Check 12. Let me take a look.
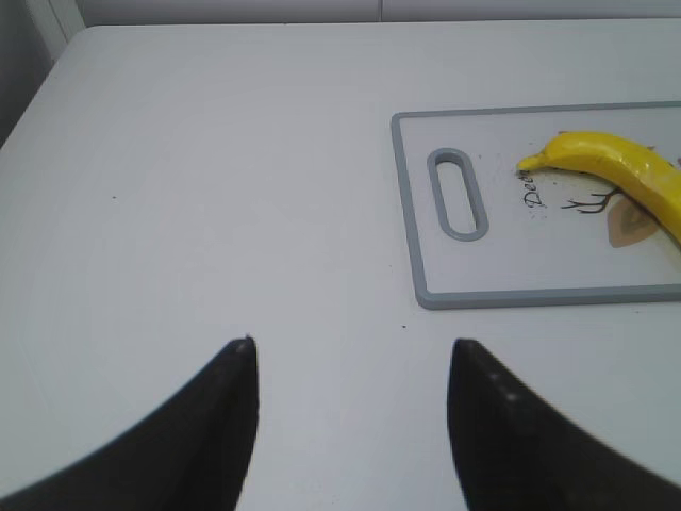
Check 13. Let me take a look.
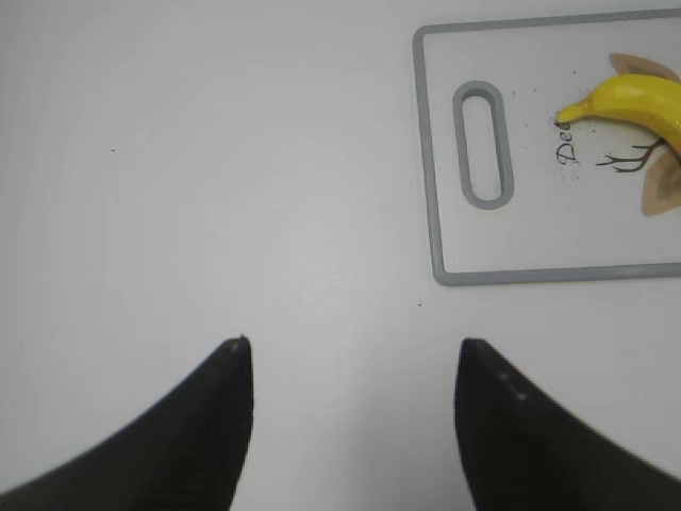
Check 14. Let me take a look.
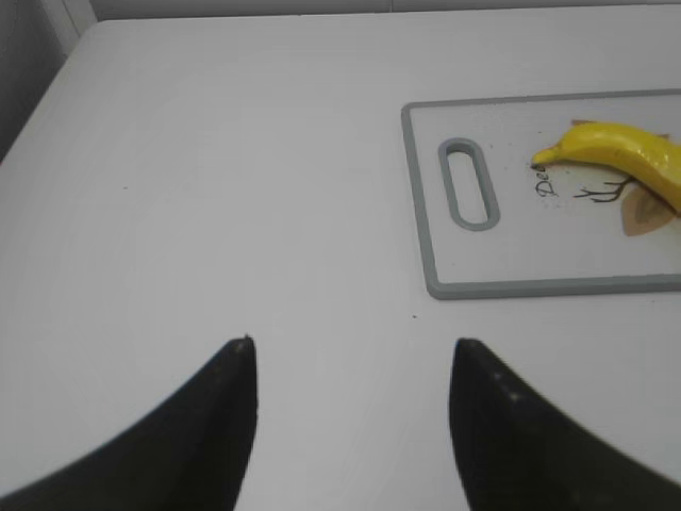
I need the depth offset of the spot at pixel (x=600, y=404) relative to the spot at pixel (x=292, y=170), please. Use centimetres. About -14.5cm.
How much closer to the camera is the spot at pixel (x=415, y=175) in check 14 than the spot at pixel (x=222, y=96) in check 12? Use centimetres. 9.9cm.
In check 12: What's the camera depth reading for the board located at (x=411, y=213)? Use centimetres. About 44.4cm.
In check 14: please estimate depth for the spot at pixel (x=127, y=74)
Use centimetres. About 58.5cm.
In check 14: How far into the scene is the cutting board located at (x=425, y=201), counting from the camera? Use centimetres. About 44.2cm.
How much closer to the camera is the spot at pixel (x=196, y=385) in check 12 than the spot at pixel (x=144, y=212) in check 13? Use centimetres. 32.7cm.
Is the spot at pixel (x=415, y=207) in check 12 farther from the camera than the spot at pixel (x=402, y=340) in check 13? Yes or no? Yes.
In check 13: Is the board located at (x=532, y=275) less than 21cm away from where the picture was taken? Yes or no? No.
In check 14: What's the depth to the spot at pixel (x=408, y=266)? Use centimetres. About 40.7cm.
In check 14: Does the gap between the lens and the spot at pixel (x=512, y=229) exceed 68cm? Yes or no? No.
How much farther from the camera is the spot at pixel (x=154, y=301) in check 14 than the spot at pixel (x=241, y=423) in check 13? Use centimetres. 28.5cm.
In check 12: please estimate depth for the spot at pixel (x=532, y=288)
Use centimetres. About 39.4cm.
